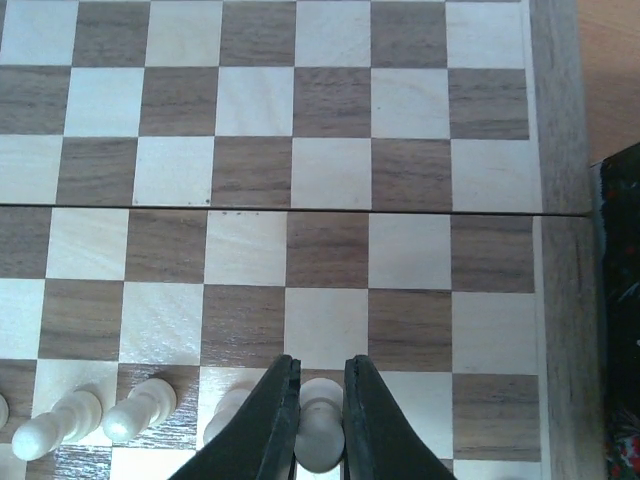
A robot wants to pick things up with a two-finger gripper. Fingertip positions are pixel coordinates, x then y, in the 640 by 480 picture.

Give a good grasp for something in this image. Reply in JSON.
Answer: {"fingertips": [[125, 359], [177, 450]]}

